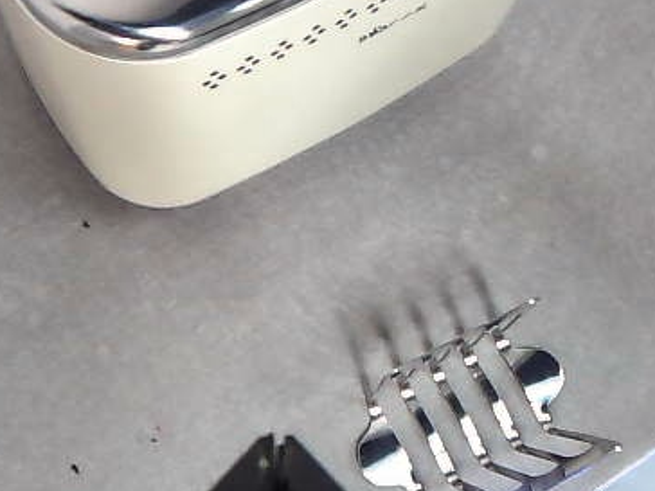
Tell me how far it is between pixel column 256, row 243 and pixel column 627, row 126.
(1) 41.1 centimeters
(2) 21.9 centimeters
2
Which is the closer of the two, pixel column 17, row 33 or pixel column 627, row 126?
(1) pixel column 17, row 33
(2) pixel column 627, row 126
1
How far back from the lens is pixel column 639, row 17?
(1) 216.6 centimeters
(2) 103.6 centimeters
(3) 452.8 centimeters
(4) 49.5 centimeters
4
Checking: how far is pixel column 639, row 17 from pixel column 267, row 304?
(1) 27.6 centimeters
(2) 13.4 centimeters
(3) 39.5 centimeters
(4) 19.2 centimeters
1
how far is pixel column 353, row 258 from pixel column 17, row 33 in real life
(1) 19.6 centimeters
(2) 10.1 centimeters
1
Tell me the distance from the camera to pixel column 353, row 258.
(1) 29.1 centimeters
(2) 19.6 centimeters
(3) 13.2 centimeters
(4) 43.3 centimeters
4
Tell me the distance from the camera to pixel column 256, row 243.
(1) 42.7 centimeters
(2) 28.0 centimeters
(3) 65.0 centimeters
1
What's the depth to pixel column 267, row 304?
(1) 29.0 centimeters
(2) 14.0 centimeters
(3) 20.1 centimeters
(4) 41.9 centimeters
4
